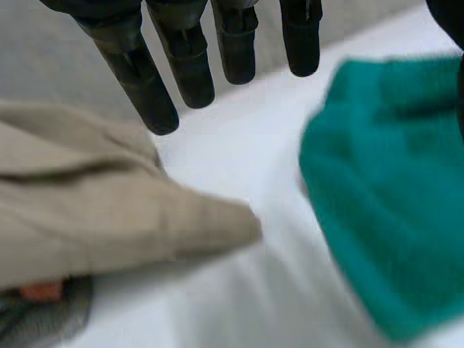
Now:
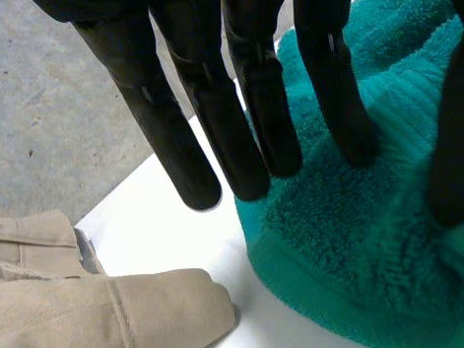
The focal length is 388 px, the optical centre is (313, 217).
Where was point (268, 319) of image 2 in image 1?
[279, 244]
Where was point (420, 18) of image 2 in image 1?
[431, 101]
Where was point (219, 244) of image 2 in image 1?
[259, 195]
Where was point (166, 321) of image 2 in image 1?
[229, 226]
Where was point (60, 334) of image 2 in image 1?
[181, 213]
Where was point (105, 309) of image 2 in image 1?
[203, 209]
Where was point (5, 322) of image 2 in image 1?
[156, 198]
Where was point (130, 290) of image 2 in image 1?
[215, 204]
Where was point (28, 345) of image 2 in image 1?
[166, 212]
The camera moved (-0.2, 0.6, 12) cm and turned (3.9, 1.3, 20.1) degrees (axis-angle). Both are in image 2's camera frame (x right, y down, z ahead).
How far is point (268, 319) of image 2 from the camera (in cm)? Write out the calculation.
In image 1: (279, 244)
Lens distortion: small
Corrected for the turn = (279, 244) rotated by (-3.9, -1.3, -20.1) degrees = (286, 282)
Disparity in y = 282 - 319 = -37 px
Pixels from centre = 282 - 217 = 65 px
Depth = (focal length * move down - pixels from centre * move ahead) / disparity = (388 * 0.6 - 65 * 12) / (-37) = (232.8 - 780) / (-37) = -547.2 / (-37) = 14.8 cm
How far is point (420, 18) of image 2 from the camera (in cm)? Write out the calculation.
In image 1: (431, 101)
Lens distortion: small
Corrected for the turn = (431, 101) rotated by (-3.9, -1.3, -20.1) degrees = (378, 98)
Disparity in y = 98 - 18 = 80 px
Pixels from centre = 98 - 217 = -119 px
Depth = (focal length * move down - pixels from centre * move ahead) / disparity = (388 * 0.6 - (-119) * 12) / 80 = (232.8 - (-1428)) / 80 = 1660.8 / 80 = 20.8 cm
